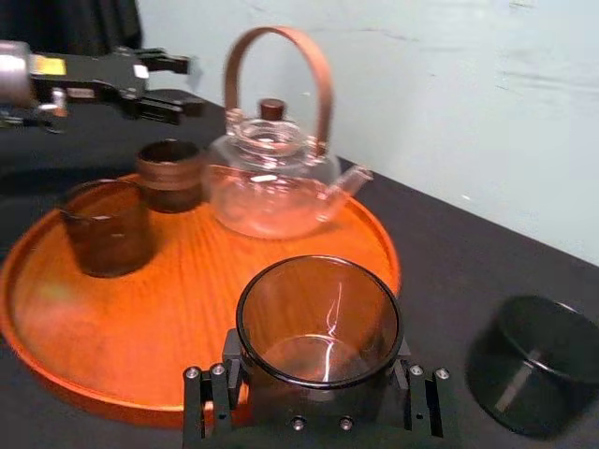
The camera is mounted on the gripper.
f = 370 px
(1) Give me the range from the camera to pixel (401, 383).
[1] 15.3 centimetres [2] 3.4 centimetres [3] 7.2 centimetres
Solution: [1]
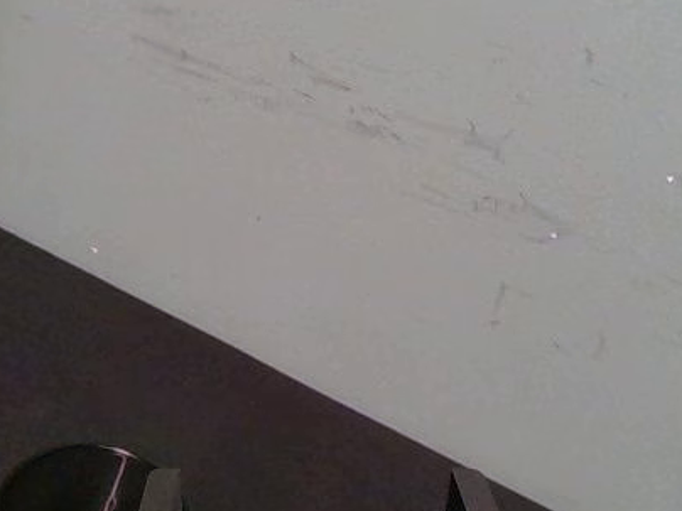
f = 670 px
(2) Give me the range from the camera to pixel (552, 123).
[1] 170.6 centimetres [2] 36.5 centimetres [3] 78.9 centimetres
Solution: [2]
